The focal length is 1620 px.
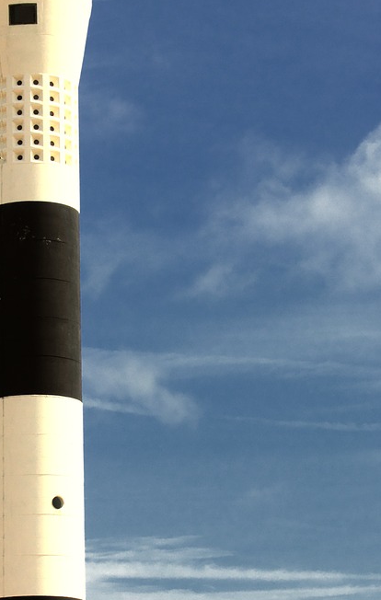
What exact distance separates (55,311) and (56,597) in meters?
9.63

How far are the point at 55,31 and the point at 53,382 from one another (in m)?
12.4

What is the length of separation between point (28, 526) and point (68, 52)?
1678 centimetres

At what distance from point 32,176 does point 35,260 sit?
3055mm

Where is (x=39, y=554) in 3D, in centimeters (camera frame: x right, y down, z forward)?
(-497, 835, 5283)

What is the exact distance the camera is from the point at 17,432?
53900 mm

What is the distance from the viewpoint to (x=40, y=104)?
57.0 metres

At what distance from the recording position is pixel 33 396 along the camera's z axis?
54.1 m

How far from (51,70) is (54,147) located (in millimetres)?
2774

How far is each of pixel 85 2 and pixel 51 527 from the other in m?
18.8

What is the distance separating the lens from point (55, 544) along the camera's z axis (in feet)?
174

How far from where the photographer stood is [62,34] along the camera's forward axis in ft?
188

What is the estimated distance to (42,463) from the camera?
176 feet

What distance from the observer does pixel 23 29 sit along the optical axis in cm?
5697

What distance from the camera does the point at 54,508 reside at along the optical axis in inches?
2110

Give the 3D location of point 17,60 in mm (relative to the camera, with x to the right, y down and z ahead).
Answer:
(-6016, -8335, 56959)

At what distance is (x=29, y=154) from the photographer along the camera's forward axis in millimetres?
56359

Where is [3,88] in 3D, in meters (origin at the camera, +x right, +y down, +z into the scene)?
(-6.57, -7.39, 57.22)
